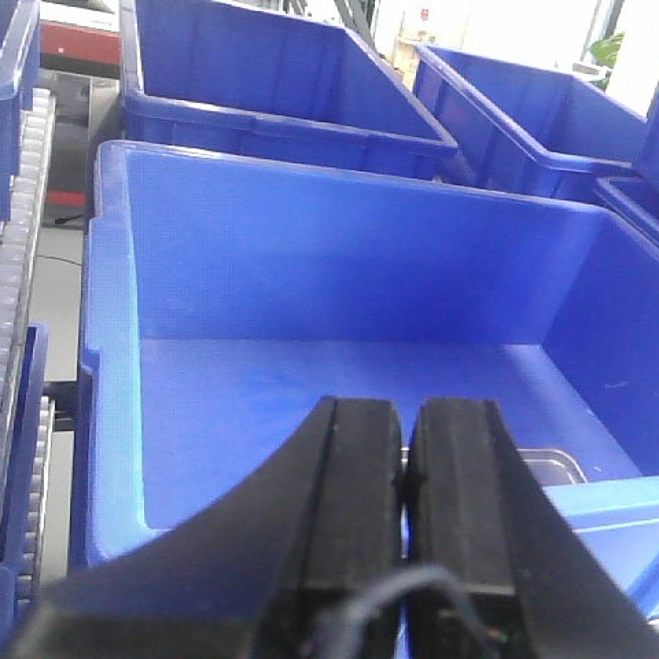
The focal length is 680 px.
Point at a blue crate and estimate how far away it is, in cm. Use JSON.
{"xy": [221, 76], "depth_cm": 100.5}
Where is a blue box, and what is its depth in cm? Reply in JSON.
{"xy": [407, 291], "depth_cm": 63.1}
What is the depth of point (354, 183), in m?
0.55
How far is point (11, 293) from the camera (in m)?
0.61
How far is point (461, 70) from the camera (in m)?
1.10
